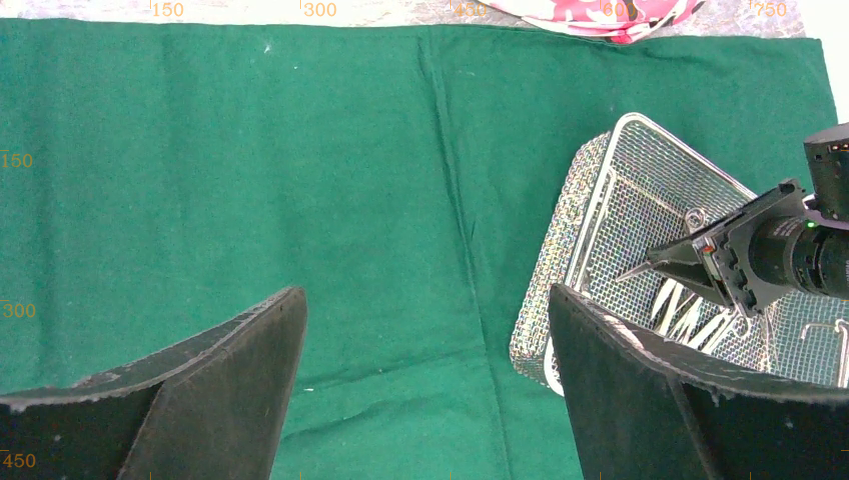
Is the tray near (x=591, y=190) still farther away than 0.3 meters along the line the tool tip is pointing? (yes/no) No
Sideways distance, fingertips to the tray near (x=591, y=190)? Right: 0.135 meters
